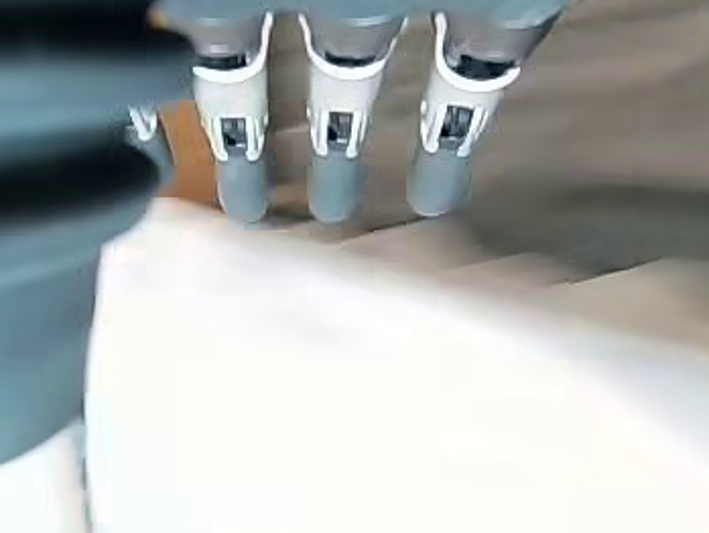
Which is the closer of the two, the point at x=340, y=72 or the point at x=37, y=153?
the point at x=37, y=153
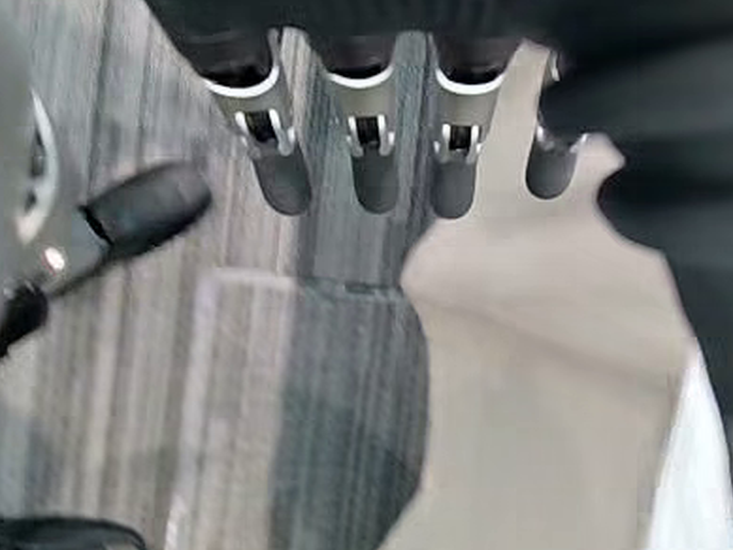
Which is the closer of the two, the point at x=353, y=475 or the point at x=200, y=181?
the point at x=200, y=181
